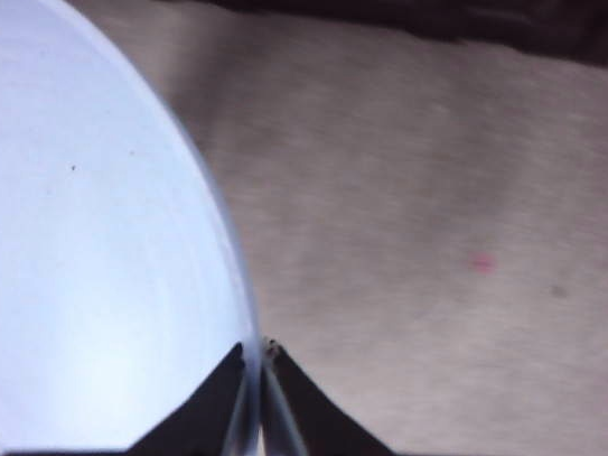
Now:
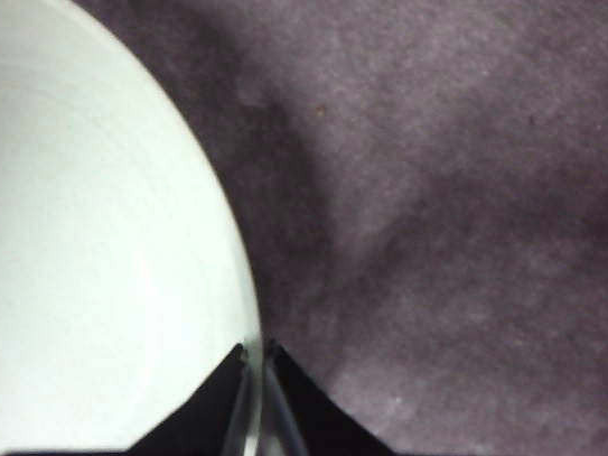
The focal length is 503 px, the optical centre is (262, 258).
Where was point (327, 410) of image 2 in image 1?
on the gripper
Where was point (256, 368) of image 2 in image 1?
on the gripper
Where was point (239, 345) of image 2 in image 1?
on the gripper
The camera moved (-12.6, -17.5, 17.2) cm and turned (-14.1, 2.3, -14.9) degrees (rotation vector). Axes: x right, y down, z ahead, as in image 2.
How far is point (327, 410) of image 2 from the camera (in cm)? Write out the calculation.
In image 1: it moves with the camera, so can't triangulate
Estimated depth ≈ 9.5 cm
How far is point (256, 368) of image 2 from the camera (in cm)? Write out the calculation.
In image 1: it moves with the camera, so can't triangulate
Estimated depth ≈ 11.7 cm
